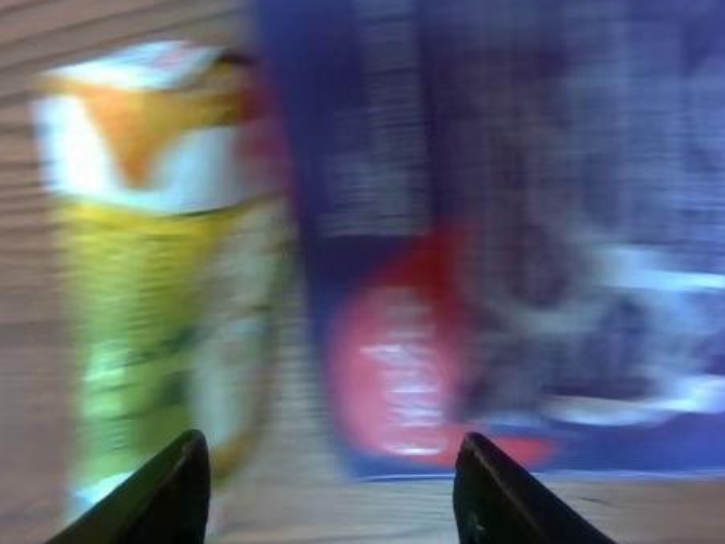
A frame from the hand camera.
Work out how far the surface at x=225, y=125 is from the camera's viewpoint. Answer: approximately 0.101 m
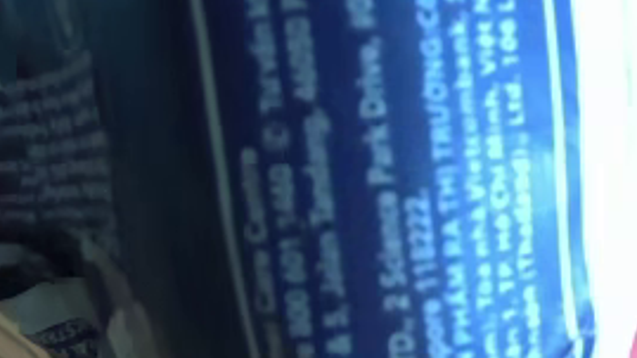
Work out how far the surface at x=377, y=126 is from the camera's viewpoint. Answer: approximately 0.054 m
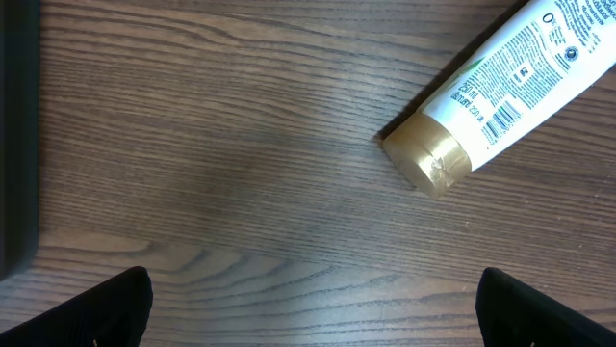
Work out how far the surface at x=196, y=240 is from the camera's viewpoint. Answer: approximately 0.232 m
